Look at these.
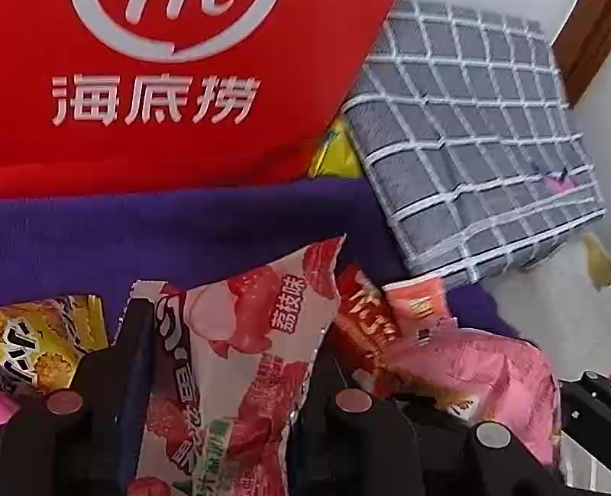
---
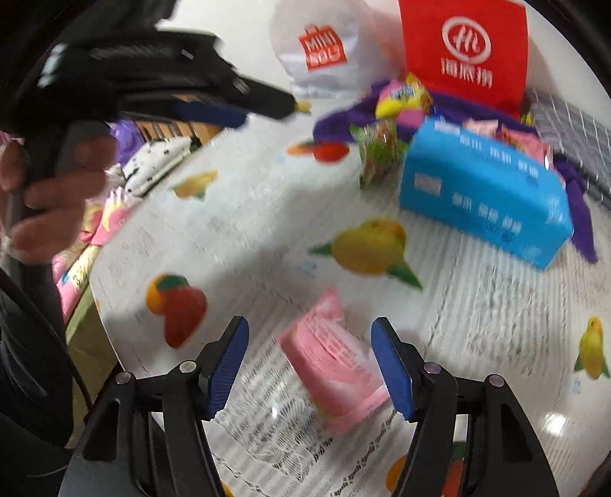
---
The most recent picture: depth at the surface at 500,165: 13.0 cm.
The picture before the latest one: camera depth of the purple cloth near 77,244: 21.7 cm.
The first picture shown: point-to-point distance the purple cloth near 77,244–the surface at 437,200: 20.9 cm.
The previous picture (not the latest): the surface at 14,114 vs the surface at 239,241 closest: The surface at 14,114.
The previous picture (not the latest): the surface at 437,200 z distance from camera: 28.3 cm.
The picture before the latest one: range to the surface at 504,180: 34.0 cm.
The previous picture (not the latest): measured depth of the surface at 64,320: 17.8 cm.
